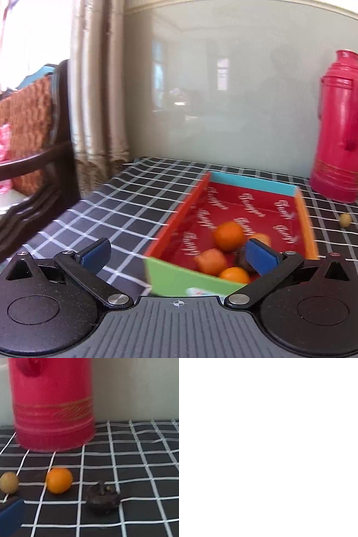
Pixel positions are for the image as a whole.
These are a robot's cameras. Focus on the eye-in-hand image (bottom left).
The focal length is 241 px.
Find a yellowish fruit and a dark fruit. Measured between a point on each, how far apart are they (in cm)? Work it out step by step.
Yellowish fruit: at (8, 481), depth ≈ 26.9 cm
Dark fruit: at (102, 498), depth ≈ 24.8 cm
Gap across the image ≈ 11.3 cm
Depth gap = 26.9 - 24.8 = 2.1 cm
Distance = √(gap across the image² + depth gap²) = √(11.3² + 2.1²) = 11.5 cm
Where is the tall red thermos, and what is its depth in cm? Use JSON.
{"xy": [53, 359], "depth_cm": 32.5}
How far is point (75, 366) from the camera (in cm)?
34.9
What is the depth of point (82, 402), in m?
0.381
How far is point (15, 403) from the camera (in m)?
0.373
